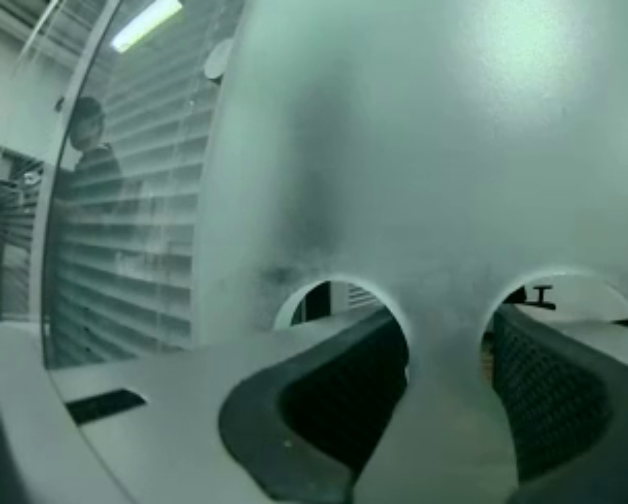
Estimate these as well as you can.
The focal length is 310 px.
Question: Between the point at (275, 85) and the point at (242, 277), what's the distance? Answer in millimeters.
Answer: Straight line: 94 mm.

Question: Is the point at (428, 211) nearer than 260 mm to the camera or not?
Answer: yes

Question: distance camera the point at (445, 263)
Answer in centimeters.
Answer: I'd say 11 cm.

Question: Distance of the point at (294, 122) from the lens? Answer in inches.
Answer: Around 6 in.

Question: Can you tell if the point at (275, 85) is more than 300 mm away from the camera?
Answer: no

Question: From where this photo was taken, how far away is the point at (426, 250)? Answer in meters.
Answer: Looks like 0.11 m.

